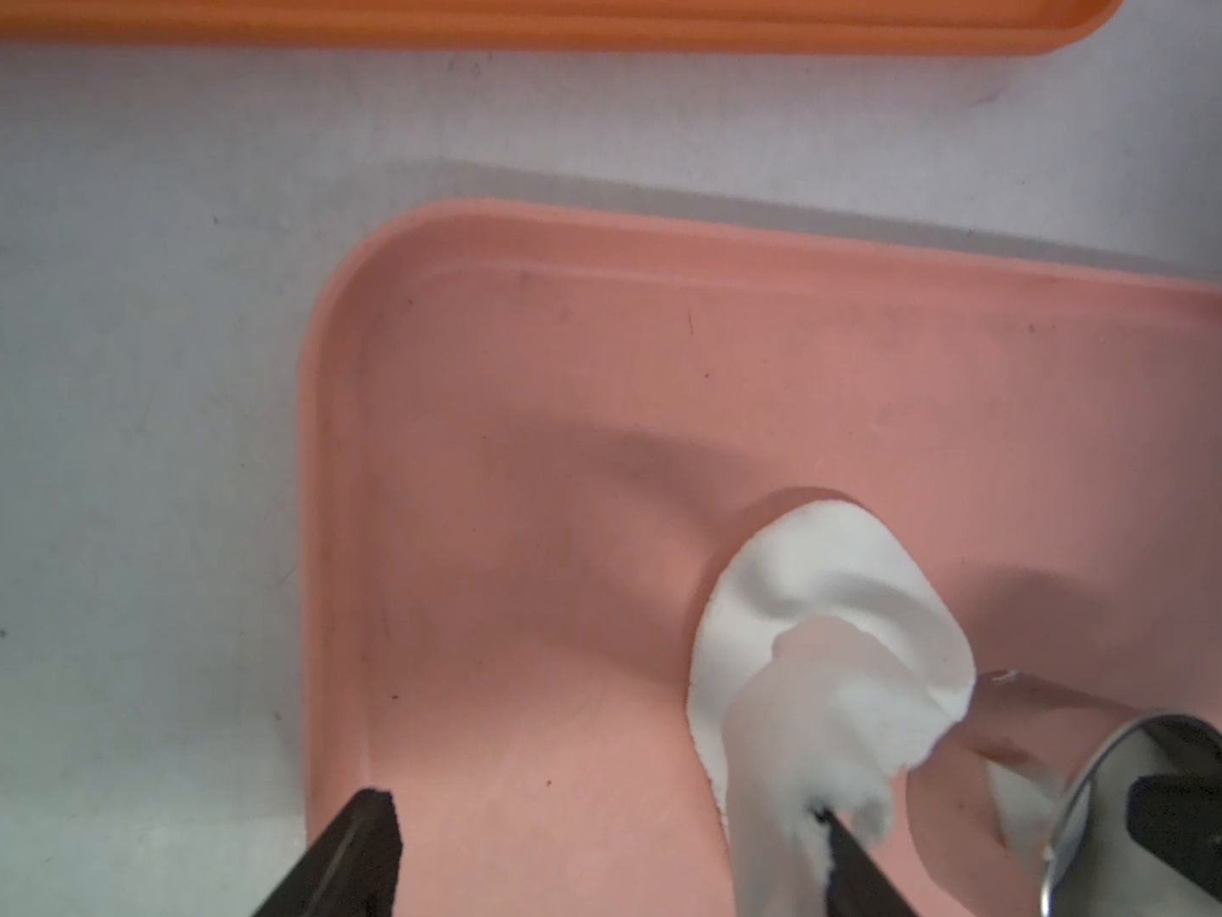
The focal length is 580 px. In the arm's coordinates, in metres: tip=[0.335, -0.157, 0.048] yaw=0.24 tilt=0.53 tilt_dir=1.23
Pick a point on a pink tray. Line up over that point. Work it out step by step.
Pink tray: pixel (584, 389)
Spot straight below the gripper: (498, 723)
Offset right in the picture ≈ 0.019 m
Offset up in the picture ≈ 0.068 m
Picture right, in the arm's axes = (cos(yaw), sin(yaw)) = (cos(0.24), sin(0.24)) = (0.971, 0.238)
Picture up, in the arm's axes = (-sin(yaw), cos(yaw)) = (-0.238, 0.971)
Move = offset right × picture right + offset up × picture up = 0.019 × (0.971, 0.238) + 0.068 × (-0.238, 0.971) = (0.002, 0.071) m
New position = tip + move = (0.335, -0.157) + (0.002, 0.071) = (0.337, -0.086) m
Distance to move = √(0.002² + 0.071²) = 0.071 m
Already lined up (within 0.02 m)? 0.071 ≥ 0.02, so no
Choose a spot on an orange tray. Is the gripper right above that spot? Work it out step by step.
Orange tray: pixel (561, 8)
Spot straight below the gripper: (498, 723)
Offset right in the picture ≈ 0.012 m
Offset up in the picture ≈ 0.141 m
Picture right, in the arm's axes = (cos(yaw), sin(yaw)) = (cos(0.24), sin(0.24)) = (0.971, 0.238)
Picture up, in the arm's axes = (-sin(yaw), cos(yaw)) = (-0.238, 0.971)
Move = offset right × picture right + offset up × picture up = 0.012 × (0.971, 0.238) + 0.141 × (-0.238, 0.971) = (-0.022, 0.140) m
New position = tip + move = (0.335, -0.157) + (-0.022, 0.140) = (0.313, -0.017) m
Distance to move = √((-0.022)² + 0.140²) = 0.142 m
Lined up (within 0.02 m)? 0.142 ≥ 0.02, so no
